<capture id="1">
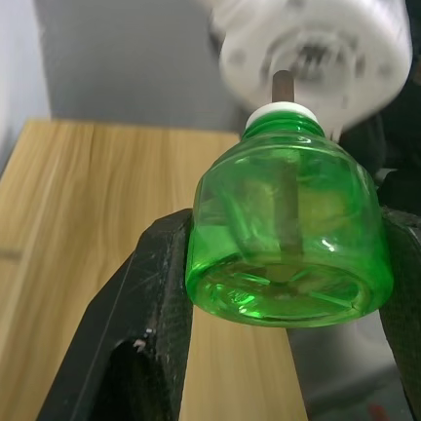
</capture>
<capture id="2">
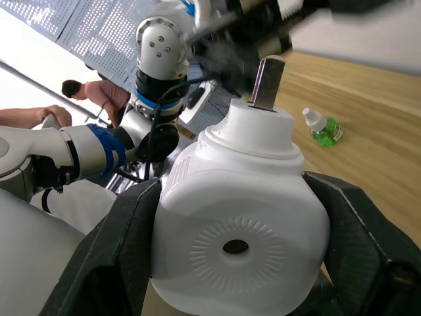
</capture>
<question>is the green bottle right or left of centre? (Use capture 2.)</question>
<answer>Right</answer>
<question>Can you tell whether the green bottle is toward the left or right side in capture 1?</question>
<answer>Right</answer>
